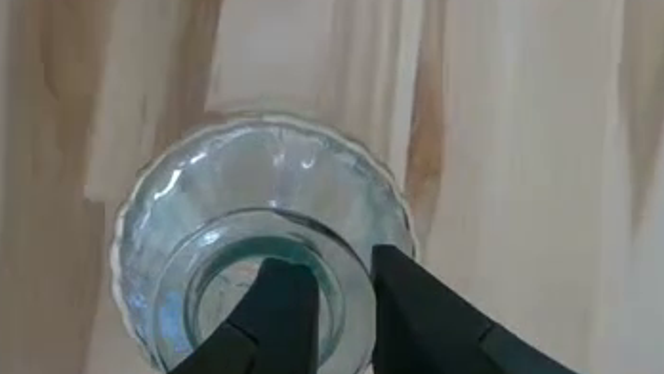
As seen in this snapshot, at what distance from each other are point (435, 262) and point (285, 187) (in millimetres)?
164

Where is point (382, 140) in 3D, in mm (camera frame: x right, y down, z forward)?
(21, -20, 267)

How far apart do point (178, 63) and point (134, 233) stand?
0.157 meters

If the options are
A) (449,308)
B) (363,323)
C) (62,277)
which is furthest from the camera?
(62,277)

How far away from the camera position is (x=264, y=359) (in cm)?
6.6

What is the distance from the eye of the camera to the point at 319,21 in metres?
0.266

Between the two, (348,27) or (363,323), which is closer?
(363,323)

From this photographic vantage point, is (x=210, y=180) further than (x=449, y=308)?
Yes

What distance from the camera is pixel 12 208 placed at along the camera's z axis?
0.788 feet

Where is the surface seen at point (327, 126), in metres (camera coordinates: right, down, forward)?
(-0.002, -0.025, 0.258)

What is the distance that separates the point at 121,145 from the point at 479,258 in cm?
15.8

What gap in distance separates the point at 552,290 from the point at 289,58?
5.95 inches

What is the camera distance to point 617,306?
0.277 meters

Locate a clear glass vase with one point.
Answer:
(260, 249)

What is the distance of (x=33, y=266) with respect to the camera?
24.0 cm

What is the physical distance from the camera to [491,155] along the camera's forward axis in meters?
0.274

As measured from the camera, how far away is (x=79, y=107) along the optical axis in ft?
0.812

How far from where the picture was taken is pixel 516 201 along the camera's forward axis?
274 millimetres
